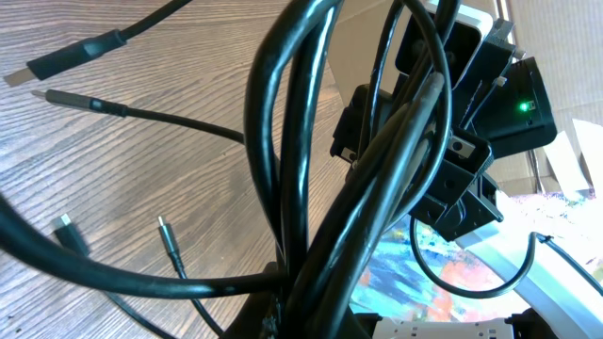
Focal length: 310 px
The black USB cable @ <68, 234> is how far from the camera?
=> 31.9 centimeters
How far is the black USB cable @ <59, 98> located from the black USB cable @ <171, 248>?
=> 21.9 centimeters
